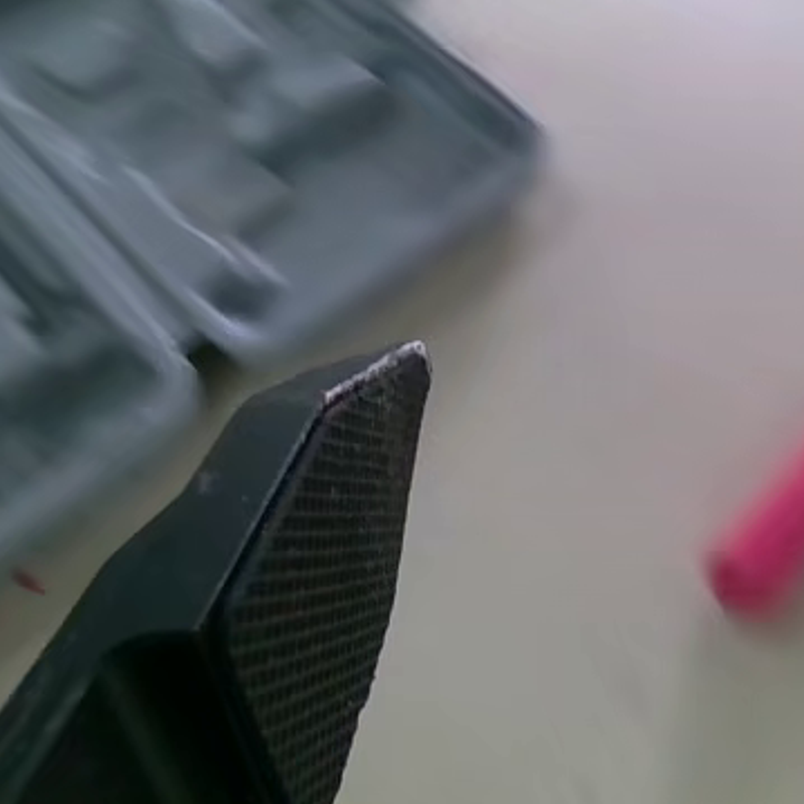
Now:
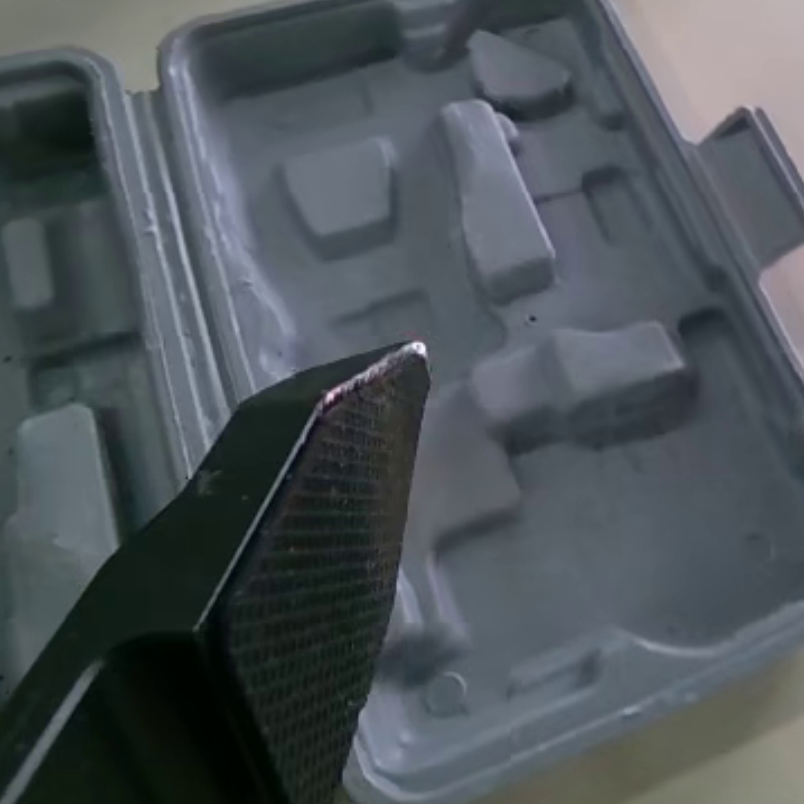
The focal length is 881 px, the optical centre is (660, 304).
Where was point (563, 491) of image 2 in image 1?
[322, 184]
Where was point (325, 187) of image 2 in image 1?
[72, 60]
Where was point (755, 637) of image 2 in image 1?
[471, 197]
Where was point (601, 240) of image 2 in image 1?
[295, 35]
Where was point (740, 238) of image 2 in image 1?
out of view
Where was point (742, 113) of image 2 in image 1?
out of view
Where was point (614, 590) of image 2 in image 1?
[378, 224]
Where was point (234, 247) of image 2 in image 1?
[14, 107]
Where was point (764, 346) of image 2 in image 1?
[428, 54]
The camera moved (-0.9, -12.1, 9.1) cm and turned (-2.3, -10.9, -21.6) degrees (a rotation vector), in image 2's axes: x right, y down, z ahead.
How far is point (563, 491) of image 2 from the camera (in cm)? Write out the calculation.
Match in image 1: (322, 184)
Lens distortion: small
Without the rotation = (322, 184) rotated by (2.3, 10.9, 21.6) degrees = (568, 73)
Parallax in y = 73 - 491 = -418 px
Pixels from centre = 73 - 304 = -231 px
Depth = (focal length · move down - pixels from centre · move ahead) / parallax = (881 · (-12.1) - (-231) · 9.1) / (-418) = (-10660.1 - (-2102.1)) / (-418) = -8558 / (-418) = 20.5 cm
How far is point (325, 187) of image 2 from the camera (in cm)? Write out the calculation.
Match in image 1: (72, 60)
Lens distortion: too large to triangulate
Depth by eye ≈ 22.5 cm
